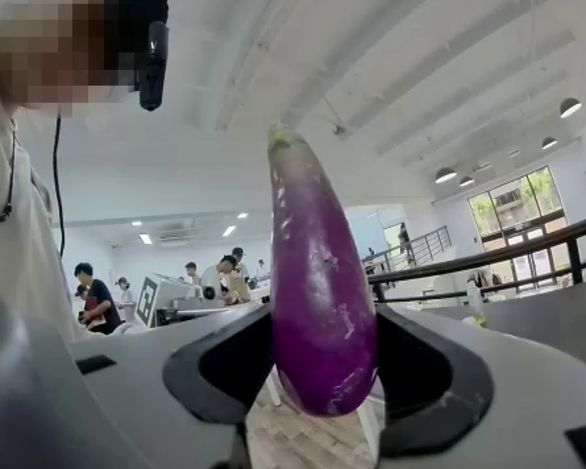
How long would a straight line from pixel x=410, y=275 to the eggplant @ x=319, y=275 be, in mm? Roughly is fine.
1386
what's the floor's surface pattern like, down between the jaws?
light wood-plank look
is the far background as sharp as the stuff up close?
no, it's softer and less detailed
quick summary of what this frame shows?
A gripper with black jaws is holding a purple eggplant upright in a bright white hall, with people working in the background and a person with a blurred-out face close by on the left.
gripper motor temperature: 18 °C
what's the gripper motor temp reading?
The gripper motor is reading 18 °C.
So how far away from us is the eggplant @ x=319, y=275 in this picture, in mm? Roughly is fine.
102
